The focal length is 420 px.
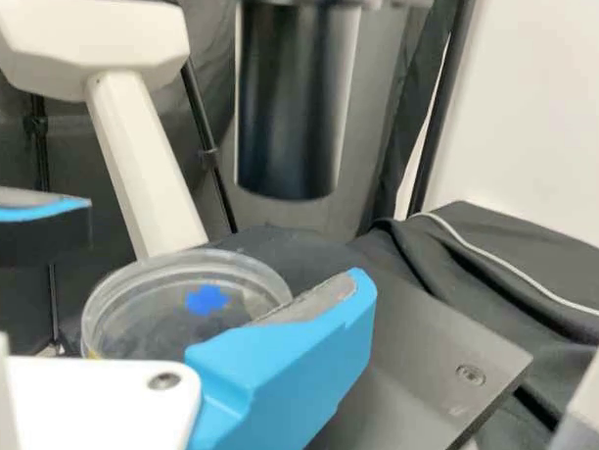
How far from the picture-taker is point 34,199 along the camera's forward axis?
200 millimetres

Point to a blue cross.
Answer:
(207, 299)

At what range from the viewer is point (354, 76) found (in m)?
0.814

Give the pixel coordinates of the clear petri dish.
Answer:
(133,308)

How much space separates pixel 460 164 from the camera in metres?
0.872

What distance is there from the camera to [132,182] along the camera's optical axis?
296 mm

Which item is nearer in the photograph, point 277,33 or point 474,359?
point 277,33

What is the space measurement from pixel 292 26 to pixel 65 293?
2.751 feet

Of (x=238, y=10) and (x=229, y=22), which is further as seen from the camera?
(x=229, y=22)

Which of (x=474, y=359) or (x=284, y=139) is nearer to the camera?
(x=284, y=139)

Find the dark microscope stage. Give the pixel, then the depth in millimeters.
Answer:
[416, 359], 207 millimeters

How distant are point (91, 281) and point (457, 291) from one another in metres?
0.679

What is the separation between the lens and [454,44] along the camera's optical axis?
81.2cm

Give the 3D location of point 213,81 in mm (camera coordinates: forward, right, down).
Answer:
(780, -156, -260)

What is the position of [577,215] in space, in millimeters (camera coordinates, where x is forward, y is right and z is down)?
(737, 477, -17)

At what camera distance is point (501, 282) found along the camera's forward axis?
0.569 metres

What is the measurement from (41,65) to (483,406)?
32.5cm

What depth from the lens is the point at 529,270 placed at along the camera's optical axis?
61.9cm

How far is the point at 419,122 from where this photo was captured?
0.896 meters

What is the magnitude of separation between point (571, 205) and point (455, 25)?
0.386 meters
